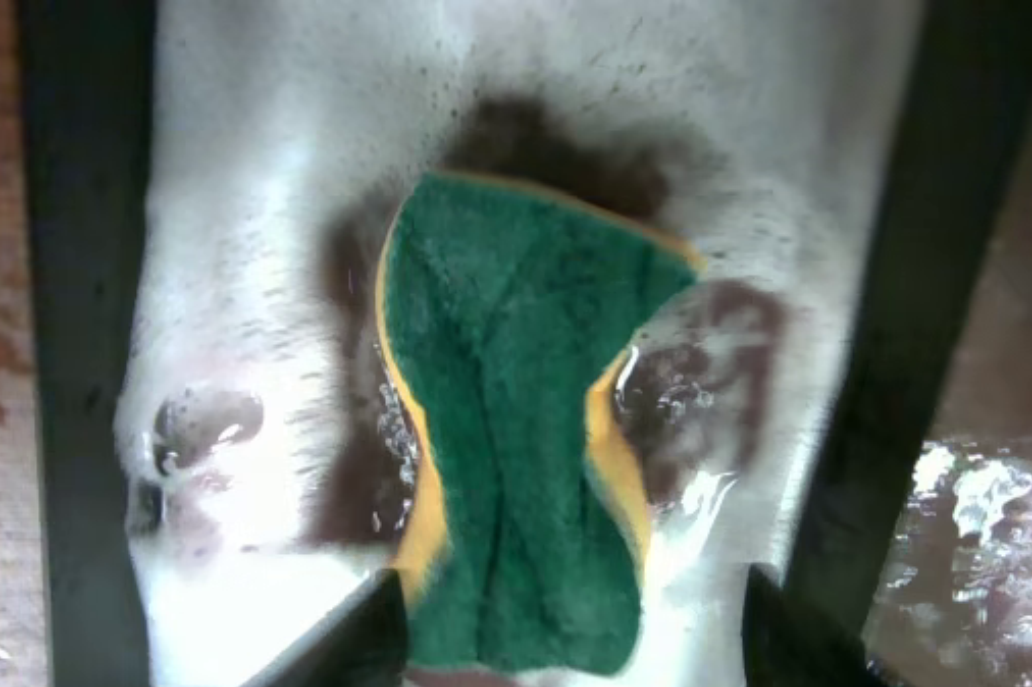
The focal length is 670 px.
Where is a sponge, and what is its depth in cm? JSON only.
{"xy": [525, 278], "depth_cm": 13.5}
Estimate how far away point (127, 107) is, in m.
0.14
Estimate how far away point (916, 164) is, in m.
0.17
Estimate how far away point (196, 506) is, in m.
0.17
